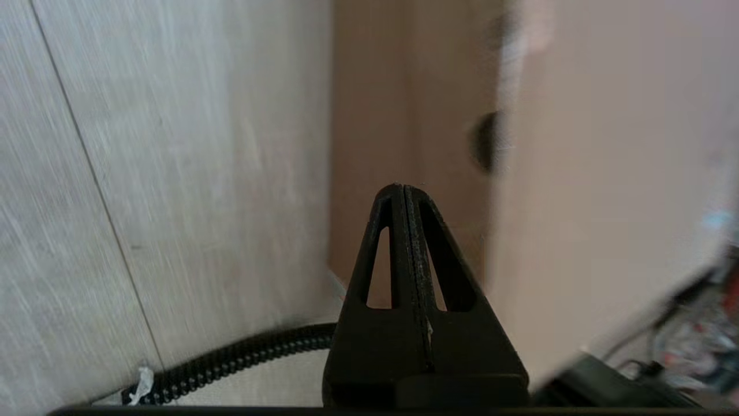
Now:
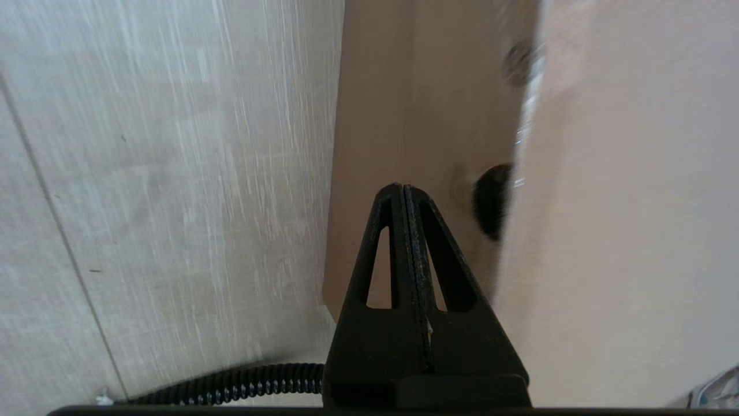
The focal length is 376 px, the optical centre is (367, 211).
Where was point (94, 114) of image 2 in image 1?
[136, 100]
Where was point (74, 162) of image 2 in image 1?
[118, 145]
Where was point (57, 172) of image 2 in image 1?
[103, 155]
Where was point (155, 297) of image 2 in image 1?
[188, 270]
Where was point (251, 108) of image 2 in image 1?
[269, 90]
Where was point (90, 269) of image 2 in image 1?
[131, 246]
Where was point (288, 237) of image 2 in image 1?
[302, 208]
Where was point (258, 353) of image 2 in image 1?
[278, 320]
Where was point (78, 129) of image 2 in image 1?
[122, 114]
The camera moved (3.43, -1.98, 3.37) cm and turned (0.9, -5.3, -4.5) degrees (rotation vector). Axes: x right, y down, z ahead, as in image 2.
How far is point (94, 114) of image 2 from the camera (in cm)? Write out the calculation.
Same point in image 1: (136, 100)
Lens distortion: small
Corrected for the turn = (136, 100) rotated by (-0.9, 5.3, 4.5) degrees = (191, 96)
Parallax in x = 191 - 94 = 97 px
Pixels from centre = 191 - 367 = -176 px
Depth = (focal length × move right - pixels from centre × move ahead) / parallax = (376 × 3.43 - (-176) × 3.37) / 97 = (1289.68 - (-593.12)) / 97 = 1882.8 / 97 = 19.4 cm
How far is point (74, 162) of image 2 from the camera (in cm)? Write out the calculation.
Same point in image 1: (118, 145)
Lens distortion: small
Corrected for the turn = (118, 145) rotated by (-0.9, 5.3, 4.5) degrees = (171, 137)
Parallax in x = 171 - 74 = 97 px
Pixels from centre = 171 - 367 = -196 px
Depth = (focal length × move right - pixels from centre × move ahead) / parallax = (376 × 3.43 - (-196) × 3.37) / 97 = (1289.68 - (-660.52)) / 97 = 1950.2 / 97 = 20.1 cm
